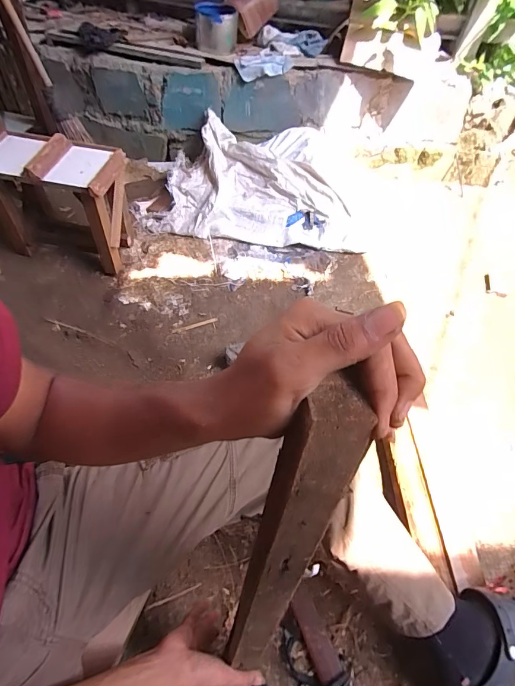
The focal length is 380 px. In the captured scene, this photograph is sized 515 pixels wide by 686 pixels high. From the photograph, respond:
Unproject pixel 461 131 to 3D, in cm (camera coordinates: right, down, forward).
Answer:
(80.8, -83.6, 150.6)

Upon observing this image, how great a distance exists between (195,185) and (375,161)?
0.783 meters

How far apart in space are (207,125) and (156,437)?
1451 mm

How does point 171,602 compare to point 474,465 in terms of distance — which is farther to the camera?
point 474,465

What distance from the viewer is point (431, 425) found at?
0.948m

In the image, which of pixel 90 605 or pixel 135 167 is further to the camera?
pixel 135 167

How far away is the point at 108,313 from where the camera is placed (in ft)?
3.680

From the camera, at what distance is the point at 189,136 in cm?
148.1

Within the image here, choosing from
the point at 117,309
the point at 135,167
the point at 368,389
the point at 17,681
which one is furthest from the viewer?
the point at 135,167

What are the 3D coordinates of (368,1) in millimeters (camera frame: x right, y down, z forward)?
(392, -1208, 1342)

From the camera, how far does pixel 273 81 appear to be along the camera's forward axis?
4.410ft

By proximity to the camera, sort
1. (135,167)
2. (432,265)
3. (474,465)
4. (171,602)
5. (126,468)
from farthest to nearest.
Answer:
(135,167) > (432,265) > (474,465) > (171,602) > (126,468)

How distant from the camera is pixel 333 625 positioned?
0.707 meters

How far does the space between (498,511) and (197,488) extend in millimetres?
750

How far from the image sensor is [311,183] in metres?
1.347

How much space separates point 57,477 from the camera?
1.455 ft

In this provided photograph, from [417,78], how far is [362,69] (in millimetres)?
213

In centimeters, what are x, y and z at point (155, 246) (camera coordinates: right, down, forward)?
(-35.3, -32.9, 129.3)

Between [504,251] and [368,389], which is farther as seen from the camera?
[504,251]

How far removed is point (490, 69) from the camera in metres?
1.413

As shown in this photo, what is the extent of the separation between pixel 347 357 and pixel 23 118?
188.5cm

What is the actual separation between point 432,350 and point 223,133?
109.9 centimetres

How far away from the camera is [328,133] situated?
4.930ft
